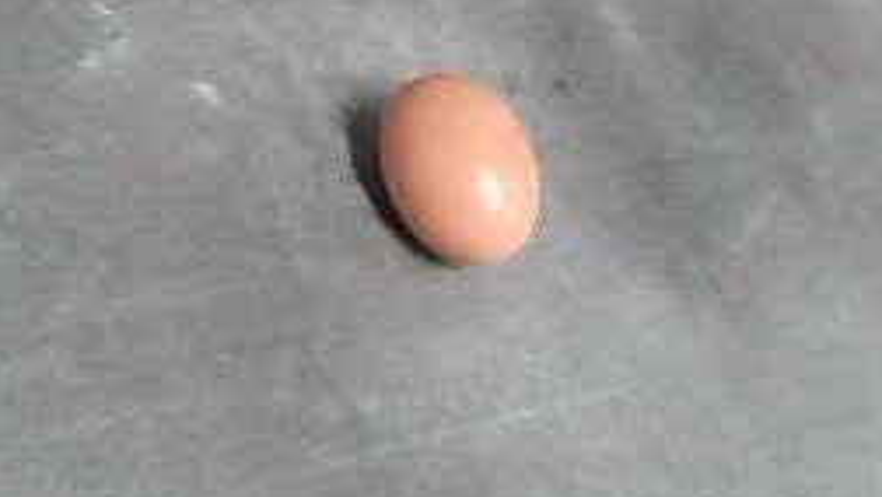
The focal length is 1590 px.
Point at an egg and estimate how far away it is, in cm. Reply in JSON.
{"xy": [463, 180], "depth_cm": 45.4}
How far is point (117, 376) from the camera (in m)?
0.39
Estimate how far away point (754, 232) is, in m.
0.57
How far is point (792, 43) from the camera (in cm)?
64.5
